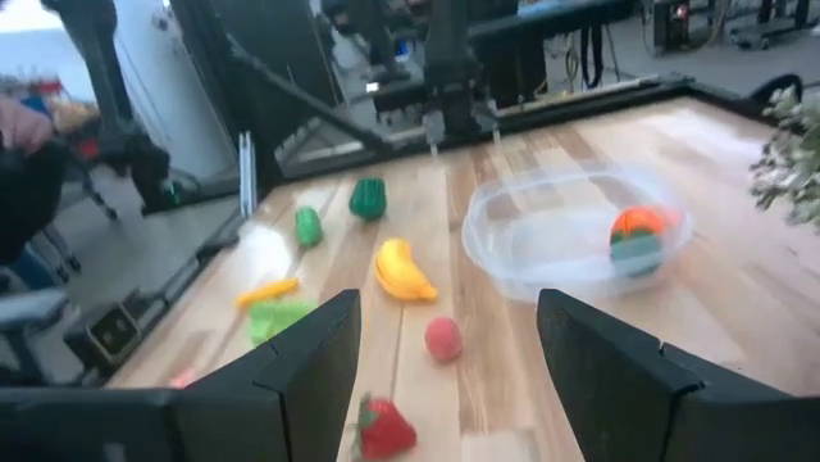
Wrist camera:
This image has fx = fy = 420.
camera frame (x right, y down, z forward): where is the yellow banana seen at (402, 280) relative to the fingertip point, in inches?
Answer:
(-0.7, 0.8, 10.1)
